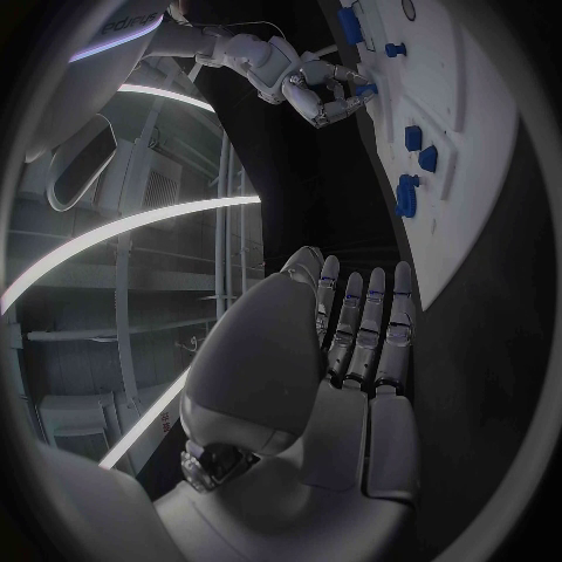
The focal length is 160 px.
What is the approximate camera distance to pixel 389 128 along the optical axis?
168 millimetres

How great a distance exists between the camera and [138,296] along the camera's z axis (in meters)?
1.68

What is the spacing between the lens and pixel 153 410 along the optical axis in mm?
942

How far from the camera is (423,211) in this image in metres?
0.14

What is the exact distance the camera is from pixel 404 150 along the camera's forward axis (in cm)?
15.1
